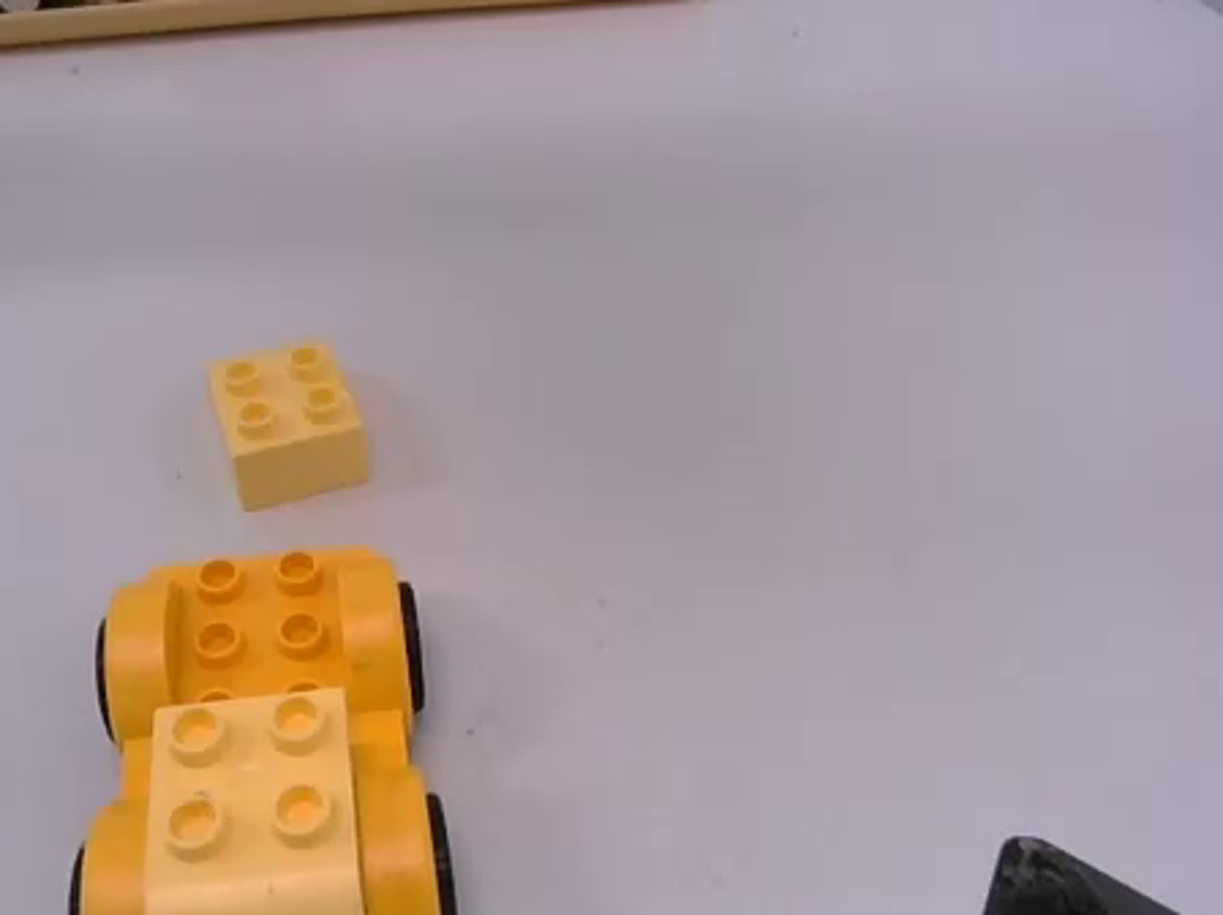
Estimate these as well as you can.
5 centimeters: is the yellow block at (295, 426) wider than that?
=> no
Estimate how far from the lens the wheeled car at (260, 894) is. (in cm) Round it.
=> 16 centimeters
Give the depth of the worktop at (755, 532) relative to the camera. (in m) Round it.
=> 0.26 meters
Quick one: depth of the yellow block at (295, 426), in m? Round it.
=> 0.25 meters
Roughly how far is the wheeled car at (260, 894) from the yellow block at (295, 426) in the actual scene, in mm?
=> 123 millimeters
